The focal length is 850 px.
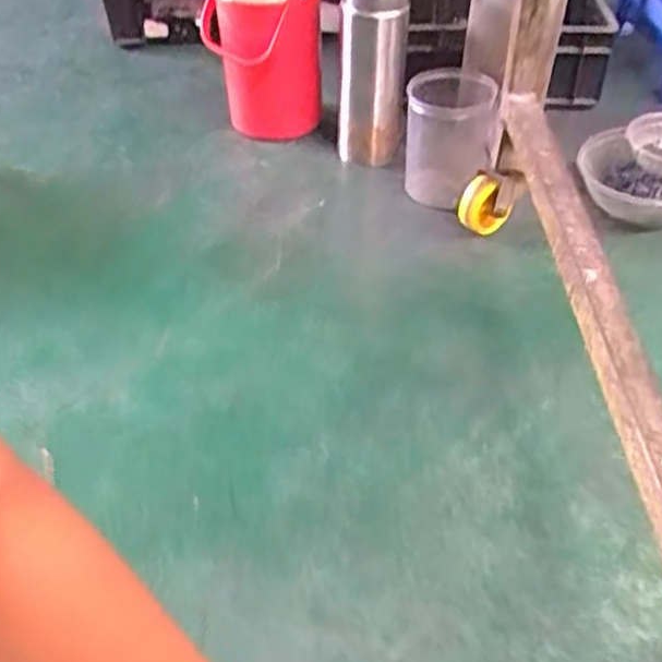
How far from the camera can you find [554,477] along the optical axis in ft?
2.425

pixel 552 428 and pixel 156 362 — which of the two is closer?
pixel 552 428

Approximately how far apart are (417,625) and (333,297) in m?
0.399

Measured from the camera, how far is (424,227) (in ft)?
3.384

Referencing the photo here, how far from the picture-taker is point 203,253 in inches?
38.59

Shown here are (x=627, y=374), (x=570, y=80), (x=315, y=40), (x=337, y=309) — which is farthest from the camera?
(x=570, y=80)

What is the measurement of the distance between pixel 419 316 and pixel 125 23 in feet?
2.539

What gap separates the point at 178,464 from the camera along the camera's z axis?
75.2cm

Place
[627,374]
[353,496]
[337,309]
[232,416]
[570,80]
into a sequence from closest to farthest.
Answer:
[627,374] < [353,496] < [232,416] < [337,309] < [570,80]

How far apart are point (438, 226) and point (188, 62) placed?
18.92 inches

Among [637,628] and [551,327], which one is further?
[551,327]

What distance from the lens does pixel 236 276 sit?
0.954m

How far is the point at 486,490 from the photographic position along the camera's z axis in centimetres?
71.2

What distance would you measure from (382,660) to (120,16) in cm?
109.6

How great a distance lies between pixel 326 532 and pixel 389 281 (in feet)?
1.135

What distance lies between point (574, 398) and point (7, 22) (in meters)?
1.294

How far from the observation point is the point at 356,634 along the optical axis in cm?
62.2

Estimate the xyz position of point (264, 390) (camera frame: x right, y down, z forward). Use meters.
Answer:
(-0.065, 0.059, 0.830)

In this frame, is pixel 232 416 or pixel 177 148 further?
pixel 177 148

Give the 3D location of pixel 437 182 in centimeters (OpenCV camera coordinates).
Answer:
(13.7, -19.1, 109.7)

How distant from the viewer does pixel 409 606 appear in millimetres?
639

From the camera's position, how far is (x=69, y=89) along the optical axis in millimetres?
1313

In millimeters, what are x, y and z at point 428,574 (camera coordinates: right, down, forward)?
(76, 190, 658)
